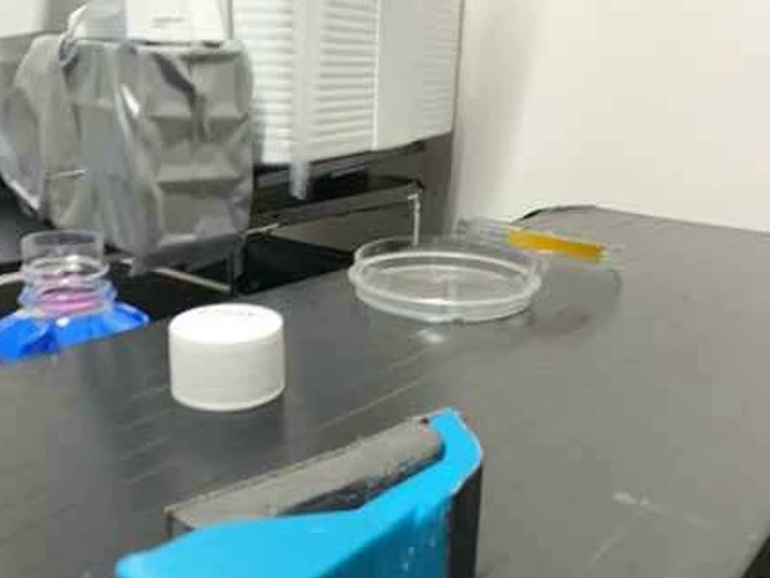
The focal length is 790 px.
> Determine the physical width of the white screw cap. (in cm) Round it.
4
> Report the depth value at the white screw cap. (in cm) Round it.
26
